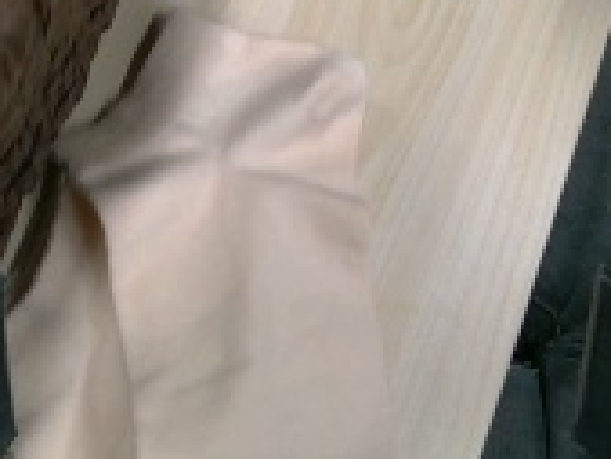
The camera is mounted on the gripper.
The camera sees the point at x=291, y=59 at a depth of 0.25 m.
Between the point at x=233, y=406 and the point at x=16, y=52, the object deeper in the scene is the point at x=233, y=406.
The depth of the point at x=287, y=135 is 0.24 m.
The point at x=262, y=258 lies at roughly 0.23 m from the camera.
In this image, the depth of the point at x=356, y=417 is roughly 0.23 m.
